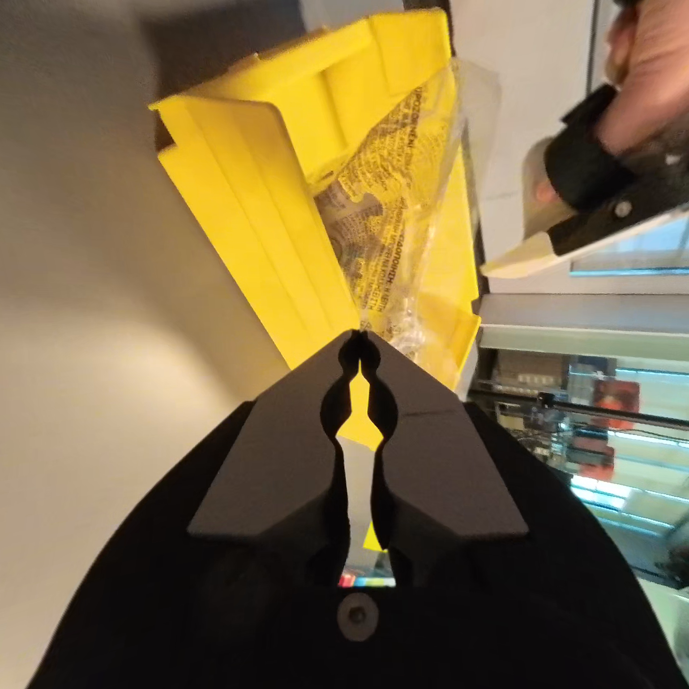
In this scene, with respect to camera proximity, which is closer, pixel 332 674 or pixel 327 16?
pixel 332 674

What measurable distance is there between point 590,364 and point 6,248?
4.003 meters

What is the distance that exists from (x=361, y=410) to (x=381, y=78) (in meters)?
0.266

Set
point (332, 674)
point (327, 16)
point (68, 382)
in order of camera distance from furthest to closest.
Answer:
point (327, 16) → point (68, 382) → point (332, 674)

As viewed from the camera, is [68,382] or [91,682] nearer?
[91,682]

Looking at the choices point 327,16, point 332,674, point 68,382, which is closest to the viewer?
point 332,674

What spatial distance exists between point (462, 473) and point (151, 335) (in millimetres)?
197

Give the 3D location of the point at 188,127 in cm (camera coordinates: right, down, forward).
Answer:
(-7.2, -10.0, 17.9)

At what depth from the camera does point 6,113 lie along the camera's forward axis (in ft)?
0.530

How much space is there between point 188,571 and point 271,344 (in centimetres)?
23.8

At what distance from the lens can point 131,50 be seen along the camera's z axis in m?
0.198

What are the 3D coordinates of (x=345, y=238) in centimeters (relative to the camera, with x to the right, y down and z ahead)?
(0.2, -4.6, 16.3)

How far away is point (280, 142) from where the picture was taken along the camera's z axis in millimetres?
152

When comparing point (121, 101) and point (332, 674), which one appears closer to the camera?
point (332, 674)

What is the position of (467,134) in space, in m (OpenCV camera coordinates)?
(0.061, -0.101, 0.179)

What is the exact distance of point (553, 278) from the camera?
3.178m

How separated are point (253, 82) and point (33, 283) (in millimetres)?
145

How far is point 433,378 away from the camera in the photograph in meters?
0.103

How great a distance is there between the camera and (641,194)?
13.0cm

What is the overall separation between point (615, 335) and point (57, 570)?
3758mm

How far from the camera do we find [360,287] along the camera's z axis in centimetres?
15.6

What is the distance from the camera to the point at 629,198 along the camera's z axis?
5.28 inches

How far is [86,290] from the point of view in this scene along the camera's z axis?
18.7 centimetres
